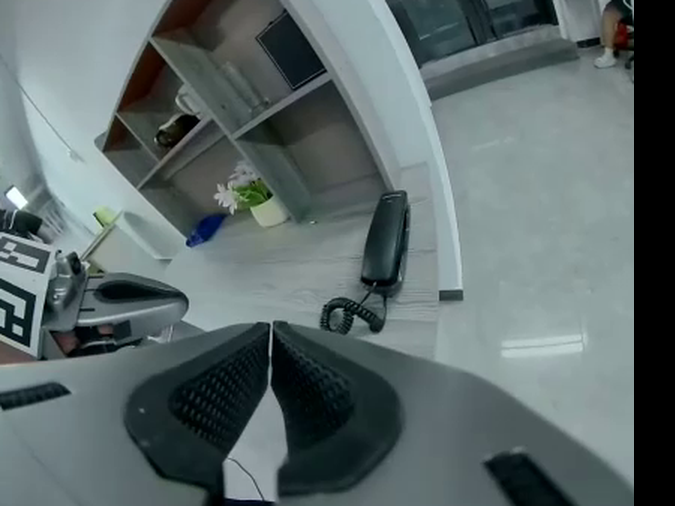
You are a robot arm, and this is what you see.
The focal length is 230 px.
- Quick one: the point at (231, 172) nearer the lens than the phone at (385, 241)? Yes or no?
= no
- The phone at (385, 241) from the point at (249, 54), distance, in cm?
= 47.1
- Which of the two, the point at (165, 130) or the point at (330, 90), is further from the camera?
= point at (165, 130)
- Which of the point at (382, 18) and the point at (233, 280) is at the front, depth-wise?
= point at (382, 18)
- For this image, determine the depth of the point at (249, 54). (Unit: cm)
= 35.7
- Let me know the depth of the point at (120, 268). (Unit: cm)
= 121.0
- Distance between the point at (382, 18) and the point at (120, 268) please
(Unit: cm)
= 184.0
